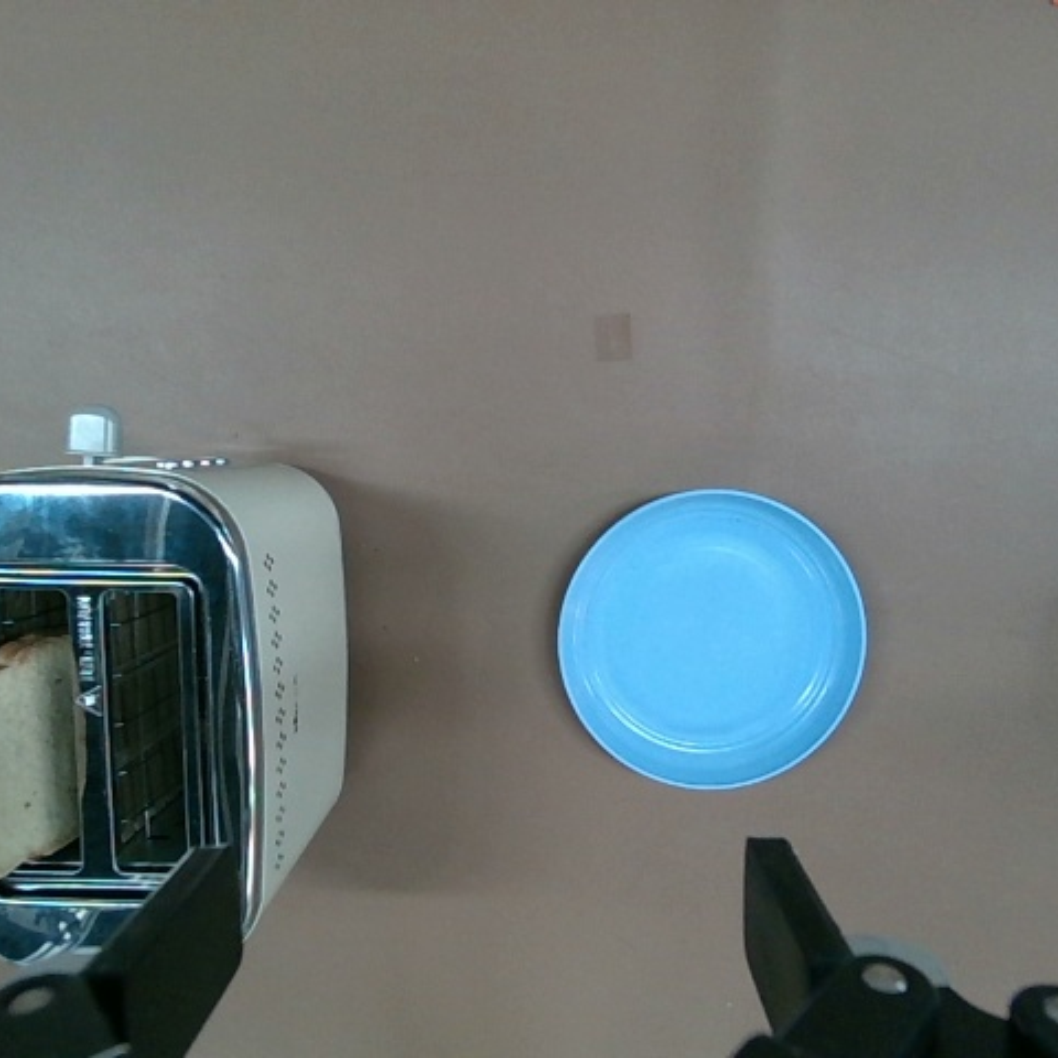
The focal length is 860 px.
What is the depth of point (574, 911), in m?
0.598
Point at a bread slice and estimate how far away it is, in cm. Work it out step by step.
Pixel: (3, 732)
Edge pixels: (0, 651), (0, 876)
Span in the image = 876 − 651 = 225 px
True span ≈ 10.0 cm
Distance = focal length × true span ÷ span in the image = 860 × 10.0 ÷ 225 = 38.2 cm
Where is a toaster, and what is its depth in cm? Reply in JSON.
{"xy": [188, 574], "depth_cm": 38.8}
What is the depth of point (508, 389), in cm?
55.5
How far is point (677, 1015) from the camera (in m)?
0.606
